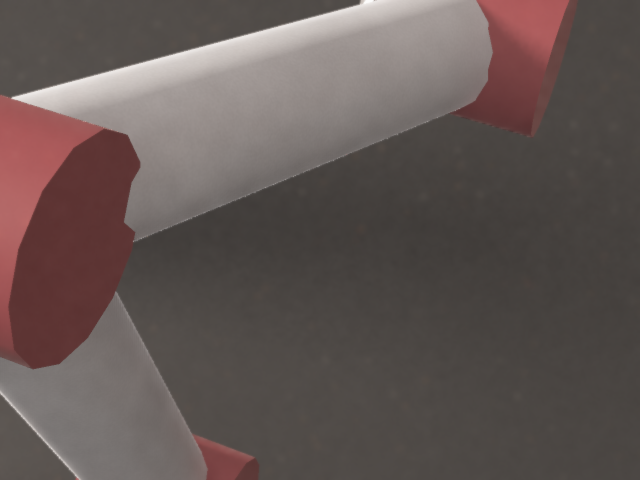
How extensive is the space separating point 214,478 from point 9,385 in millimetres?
154

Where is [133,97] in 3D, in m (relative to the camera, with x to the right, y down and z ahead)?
(-0.042, -0.032, 0.255)

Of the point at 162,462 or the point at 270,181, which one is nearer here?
the point at 270,181

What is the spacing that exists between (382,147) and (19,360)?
47.6 centimetres

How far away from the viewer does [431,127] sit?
695 mm

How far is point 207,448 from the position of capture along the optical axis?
43.3 cm

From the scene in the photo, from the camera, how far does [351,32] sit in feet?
1.015

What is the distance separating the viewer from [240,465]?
427 millimetres

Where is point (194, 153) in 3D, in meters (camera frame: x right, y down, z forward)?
(-0.029, -0.020, 0.261)

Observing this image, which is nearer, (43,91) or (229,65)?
(43,91)

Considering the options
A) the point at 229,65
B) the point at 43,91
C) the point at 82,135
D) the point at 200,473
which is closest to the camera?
the point at 82,135

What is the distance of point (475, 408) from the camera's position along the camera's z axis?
574 mm

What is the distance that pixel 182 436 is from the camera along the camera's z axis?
0.375m

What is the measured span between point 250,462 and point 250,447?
0.414 feet

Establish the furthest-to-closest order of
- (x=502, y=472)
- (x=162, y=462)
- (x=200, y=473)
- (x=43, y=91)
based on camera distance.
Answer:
(x=502, y=472)
(x=200, y=473)
(x=162, y=462)
(x=43, y=91)

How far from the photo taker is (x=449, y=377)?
58.5cm

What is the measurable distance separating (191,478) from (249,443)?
0.549ft

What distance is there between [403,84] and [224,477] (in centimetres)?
17.9

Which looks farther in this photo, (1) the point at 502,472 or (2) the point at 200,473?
(1) the point at 502,472

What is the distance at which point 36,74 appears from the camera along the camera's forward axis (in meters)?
0.723

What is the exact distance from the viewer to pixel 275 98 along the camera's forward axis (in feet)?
0.920

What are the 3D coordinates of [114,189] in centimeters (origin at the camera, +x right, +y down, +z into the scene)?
(-4.4, -1.1, 24.0)

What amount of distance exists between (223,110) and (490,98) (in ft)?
0.386
